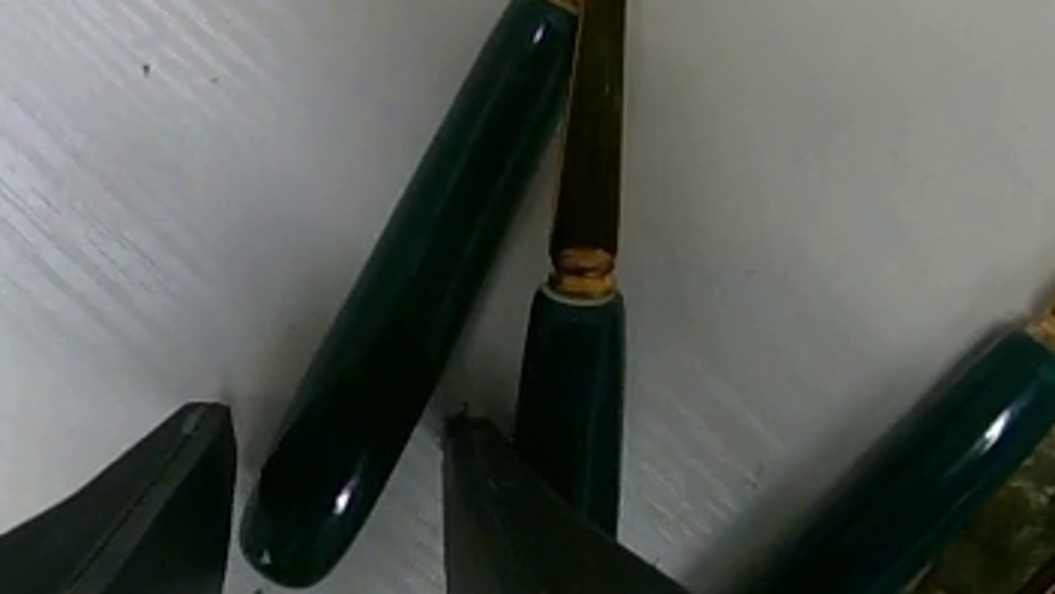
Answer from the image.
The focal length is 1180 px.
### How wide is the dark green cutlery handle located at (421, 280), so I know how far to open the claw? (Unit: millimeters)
14 mm

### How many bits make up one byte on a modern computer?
Eight bits

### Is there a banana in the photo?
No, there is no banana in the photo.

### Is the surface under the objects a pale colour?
Yes, the surface is pale, a whitish grey.

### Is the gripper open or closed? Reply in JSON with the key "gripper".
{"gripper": "open"}

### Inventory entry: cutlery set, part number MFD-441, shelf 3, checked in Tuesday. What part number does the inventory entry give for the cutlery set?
The part number given is MFD-441.

